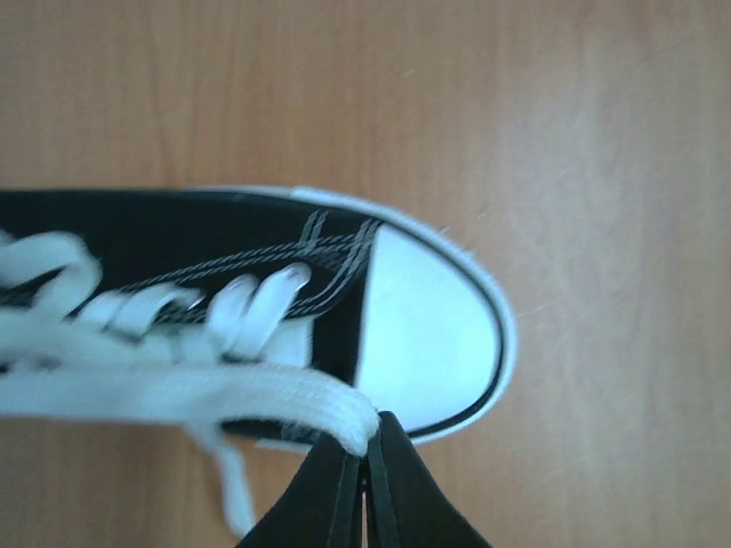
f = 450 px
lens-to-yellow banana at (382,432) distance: not in frame
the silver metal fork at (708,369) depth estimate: can't see any silver metal fork
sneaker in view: Y
